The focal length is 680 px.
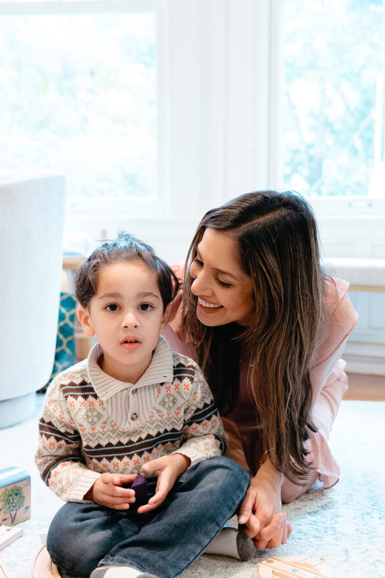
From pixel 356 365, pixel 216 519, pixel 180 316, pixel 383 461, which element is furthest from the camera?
pixel 356 365

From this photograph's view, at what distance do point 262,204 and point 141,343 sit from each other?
35 cm

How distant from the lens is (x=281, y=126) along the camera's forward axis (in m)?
3.22

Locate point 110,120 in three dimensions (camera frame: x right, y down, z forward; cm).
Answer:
(-42, -86, 347)

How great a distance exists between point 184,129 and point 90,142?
1.81 ft

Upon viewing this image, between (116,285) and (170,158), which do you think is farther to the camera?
(170,158)

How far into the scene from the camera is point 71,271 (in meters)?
2.78

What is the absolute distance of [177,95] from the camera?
3.24 meters

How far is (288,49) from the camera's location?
322cm

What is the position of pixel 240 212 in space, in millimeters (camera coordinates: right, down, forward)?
(90, -146, 1285)

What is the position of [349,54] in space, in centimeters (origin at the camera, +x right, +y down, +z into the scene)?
(72, -107, 310)

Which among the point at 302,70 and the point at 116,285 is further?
the point at 302,70

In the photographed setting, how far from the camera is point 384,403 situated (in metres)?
2.40

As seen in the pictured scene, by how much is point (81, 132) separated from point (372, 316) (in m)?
1.73

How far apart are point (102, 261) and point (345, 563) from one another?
70 cm

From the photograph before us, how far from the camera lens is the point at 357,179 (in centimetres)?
315

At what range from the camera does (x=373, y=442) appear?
6.41ft

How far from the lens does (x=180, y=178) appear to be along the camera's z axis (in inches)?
130

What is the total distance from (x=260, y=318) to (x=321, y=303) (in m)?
0.13

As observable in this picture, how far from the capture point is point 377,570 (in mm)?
1185

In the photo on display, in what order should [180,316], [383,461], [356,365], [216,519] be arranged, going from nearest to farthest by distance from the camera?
[216,519] → [180,316] → [383,461] → [356,365]

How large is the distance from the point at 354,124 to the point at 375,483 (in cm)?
196

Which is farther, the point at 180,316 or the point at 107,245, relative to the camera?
the point at 180,316
